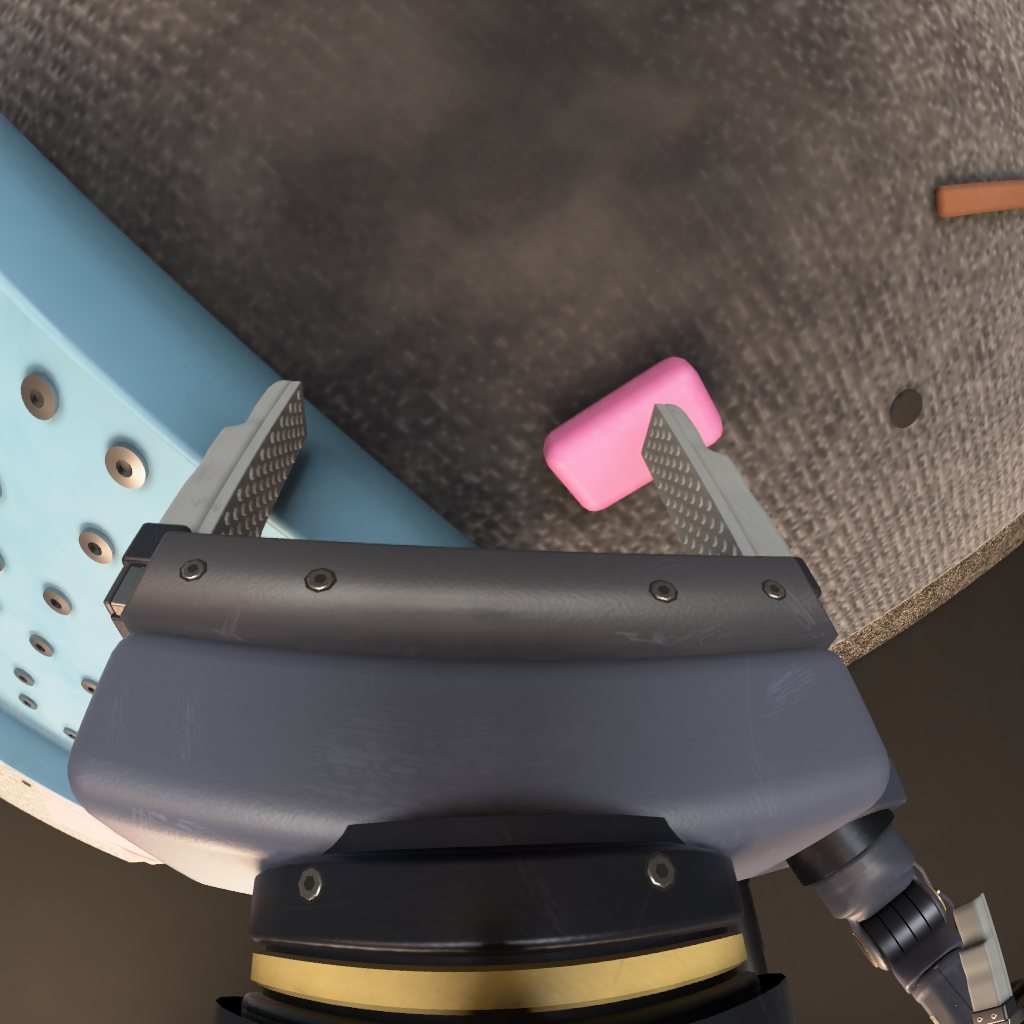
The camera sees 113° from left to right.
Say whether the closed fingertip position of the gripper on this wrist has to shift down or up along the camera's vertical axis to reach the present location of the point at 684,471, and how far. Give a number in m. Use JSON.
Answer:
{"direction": "down", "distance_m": 0.019}

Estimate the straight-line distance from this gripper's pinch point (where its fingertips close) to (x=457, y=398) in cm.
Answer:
4.6

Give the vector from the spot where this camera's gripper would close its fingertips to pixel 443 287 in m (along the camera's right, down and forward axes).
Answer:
(-0.014, -0.050, 0.013)

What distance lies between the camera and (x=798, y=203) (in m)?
0.154

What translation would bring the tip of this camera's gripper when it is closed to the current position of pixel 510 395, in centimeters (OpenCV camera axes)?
(1.0, -1.6, 4.3)

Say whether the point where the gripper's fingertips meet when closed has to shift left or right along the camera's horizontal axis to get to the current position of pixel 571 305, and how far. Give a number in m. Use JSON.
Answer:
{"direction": "right", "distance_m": 0.032}

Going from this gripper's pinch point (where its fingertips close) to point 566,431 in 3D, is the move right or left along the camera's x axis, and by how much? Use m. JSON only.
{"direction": "right", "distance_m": 0.032}

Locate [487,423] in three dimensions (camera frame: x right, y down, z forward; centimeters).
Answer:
(-1.0, -3.6, 21.1)

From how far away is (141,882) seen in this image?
1.380 meters

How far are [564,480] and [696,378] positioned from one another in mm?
66

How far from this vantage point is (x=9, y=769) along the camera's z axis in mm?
546

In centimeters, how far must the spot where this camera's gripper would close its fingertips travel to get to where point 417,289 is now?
5.7

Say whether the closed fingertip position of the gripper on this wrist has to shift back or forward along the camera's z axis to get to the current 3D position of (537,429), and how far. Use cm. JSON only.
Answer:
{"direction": "forward", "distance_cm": 5.3}

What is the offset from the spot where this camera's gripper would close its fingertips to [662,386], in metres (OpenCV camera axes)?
(0.066, -0.016, 0.023)

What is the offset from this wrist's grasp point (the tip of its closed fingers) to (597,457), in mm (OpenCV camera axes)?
(43, 9, 38)

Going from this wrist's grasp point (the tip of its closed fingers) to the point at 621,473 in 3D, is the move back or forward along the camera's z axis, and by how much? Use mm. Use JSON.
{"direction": "forward", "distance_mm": 43}

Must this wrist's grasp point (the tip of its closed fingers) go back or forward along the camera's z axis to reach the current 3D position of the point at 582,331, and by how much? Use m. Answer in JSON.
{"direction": "forward", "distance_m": 0.027}

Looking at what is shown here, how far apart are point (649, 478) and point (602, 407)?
0.036 m

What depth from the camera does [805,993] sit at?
1.084m

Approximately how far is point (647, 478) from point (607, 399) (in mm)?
36
